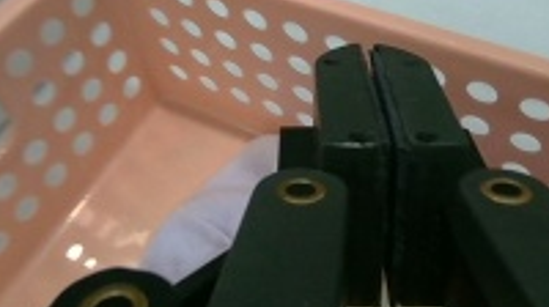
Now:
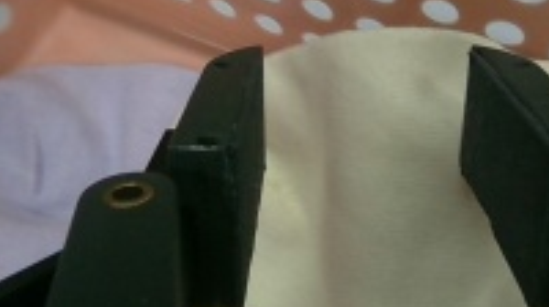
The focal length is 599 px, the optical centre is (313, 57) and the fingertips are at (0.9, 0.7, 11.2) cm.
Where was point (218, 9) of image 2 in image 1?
[269, 109]
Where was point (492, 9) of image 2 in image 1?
[514, 124]
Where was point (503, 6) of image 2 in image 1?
[521, 122]
